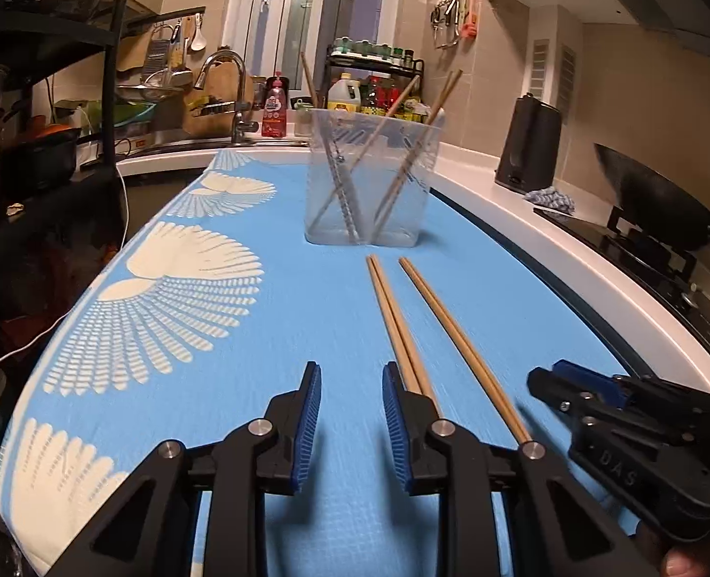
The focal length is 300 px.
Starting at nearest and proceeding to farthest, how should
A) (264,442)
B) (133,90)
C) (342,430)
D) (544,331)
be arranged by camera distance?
1. (264,442)
2. (342,430)
3. (544,331)
4. (133,90)

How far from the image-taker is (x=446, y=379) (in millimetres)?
186

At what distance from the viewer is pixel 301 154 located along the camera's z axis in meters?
0.698

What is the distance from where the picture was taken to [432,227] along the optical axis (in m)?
0.445

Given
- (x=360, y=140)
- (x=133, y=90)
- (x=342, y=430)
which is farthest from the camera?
(x=133, y=90)

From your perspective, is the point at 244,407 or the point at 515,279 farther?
the point at 515,279

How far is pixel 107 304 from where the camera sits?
19.2 centimetres

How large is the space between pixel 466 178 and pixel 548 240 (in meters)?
0.349

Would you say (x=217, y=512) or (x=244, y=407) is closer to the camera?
(x=217, y=512)

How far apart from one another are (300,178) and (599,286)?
555 mm

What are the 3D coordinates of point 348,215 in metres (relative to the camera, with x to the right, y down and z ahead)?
(-0.007, -0.085, 0.344)

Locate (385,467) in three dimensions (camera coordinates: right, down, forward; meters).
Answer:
(0.015, 0.088, 0.131)

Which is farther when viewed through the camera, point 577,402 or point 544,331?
point 544,331

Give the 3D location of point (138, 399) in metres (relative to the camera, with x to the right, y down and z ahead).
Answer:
(-0.128, 0.065, 0.136)

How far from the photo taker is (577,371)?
0.145 m

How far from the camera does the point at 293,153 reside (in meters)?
0.694

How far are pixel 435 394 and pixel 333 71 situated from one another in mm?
1266

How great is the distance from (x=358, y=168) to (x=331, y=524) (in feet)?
1.042

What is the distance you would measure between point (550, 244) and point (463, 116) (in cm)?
72.5

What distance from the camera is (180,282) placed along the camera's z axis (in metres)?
0.241

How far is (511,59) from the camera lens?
70.9cm

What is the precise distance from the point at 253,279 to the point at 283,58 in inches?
51.76

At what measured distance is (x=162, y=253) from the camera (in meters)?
0.274
